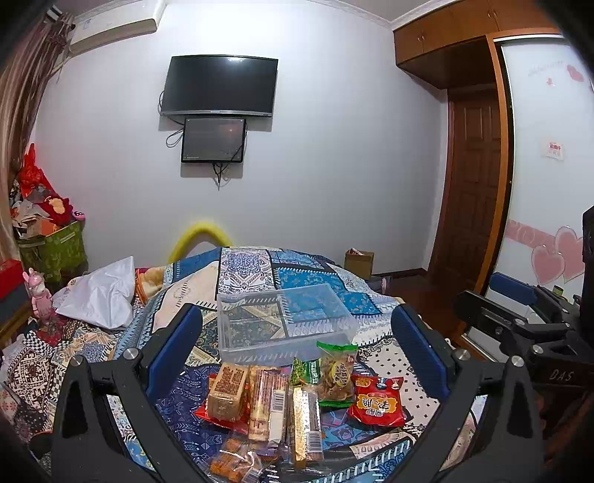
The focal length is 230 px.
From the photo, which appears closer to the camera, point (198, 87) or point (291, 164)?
point (198, 87)

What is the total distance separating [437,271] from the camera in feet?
6.479

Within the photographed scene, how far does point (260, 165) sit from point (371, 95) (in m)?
1.066

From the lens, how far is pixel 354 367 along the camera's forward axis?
374mm

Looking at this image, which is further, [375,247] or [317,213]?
[375,247]

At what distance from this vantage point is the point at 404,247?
203.6 cm

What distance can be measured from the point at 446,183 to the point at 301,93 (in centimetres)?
156.2

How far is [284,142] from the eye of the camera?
1.425m

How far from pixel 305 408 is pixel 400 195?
192.3 centimetres

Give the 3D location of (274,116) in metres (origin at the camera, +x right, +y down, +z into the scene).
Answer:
(-0.151, -0.814, 1.351)

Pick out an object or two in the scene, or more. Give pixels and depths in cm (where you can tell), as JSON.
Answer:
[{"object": "wrapped biscuit bars", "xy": [267, 401], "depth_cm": 22.7}, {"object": "patchwork quilt", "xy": [245, 268], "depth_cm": 68.4}, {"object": "clear plastic box", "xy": [286, 323]}]

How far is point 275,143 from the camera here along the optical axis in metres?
1.410

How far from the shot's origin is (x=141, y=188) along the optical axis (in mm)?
1215

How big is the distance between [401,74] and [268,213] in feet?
5.661

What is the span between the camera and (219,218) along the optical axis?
1.448 m

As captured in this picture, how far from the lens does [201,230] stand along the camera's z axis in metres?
1.406

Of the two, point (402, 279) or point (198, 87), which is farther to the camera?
point (402, 279)

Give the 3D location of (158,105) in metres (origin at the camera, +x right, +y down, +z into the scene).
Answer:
(-0.903, -0.874, 1.087)
